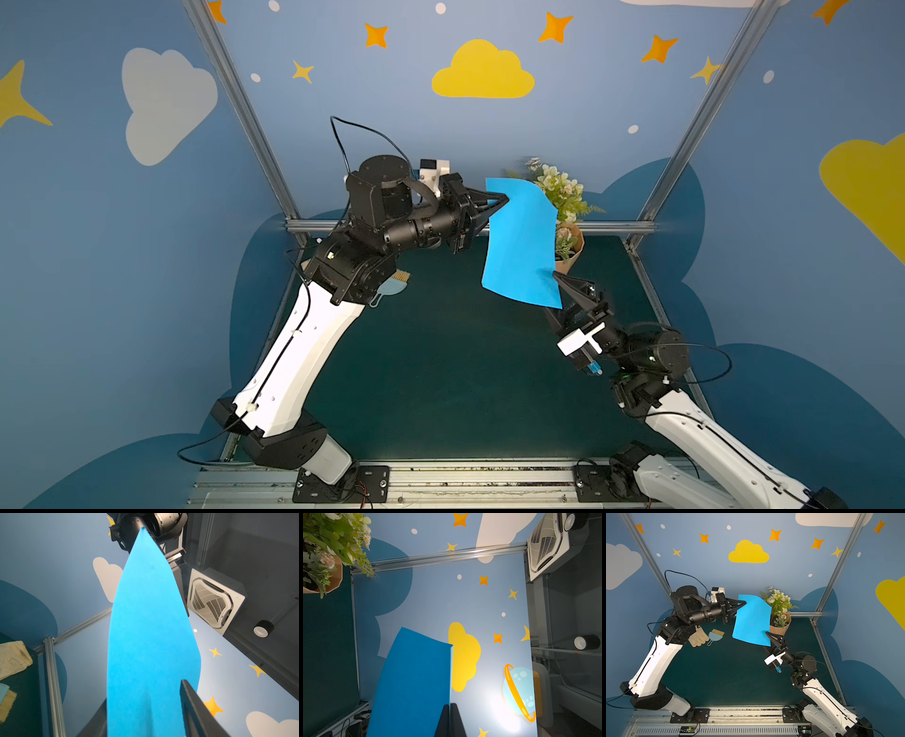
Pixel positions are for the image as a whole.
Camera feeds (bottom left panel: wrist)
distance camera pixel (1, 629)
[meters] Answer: Around 0.627 meters.
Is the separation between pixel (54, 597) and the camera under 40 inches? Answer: Yep.
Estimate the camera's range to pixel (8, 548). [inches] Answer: Around 18.6 inches.
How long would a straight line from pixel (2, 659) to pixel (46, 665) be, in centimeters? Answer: Around 20.9 centimeters.
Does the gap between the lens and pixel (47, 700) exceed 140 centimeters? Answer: Nope.
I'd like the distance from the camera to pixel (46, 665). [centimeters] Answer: Around 73.0 centimeters.
